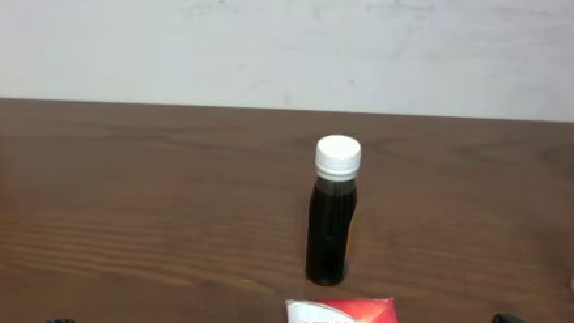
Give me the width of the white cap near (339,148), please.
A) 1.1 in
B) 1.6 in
A) 1.1 in

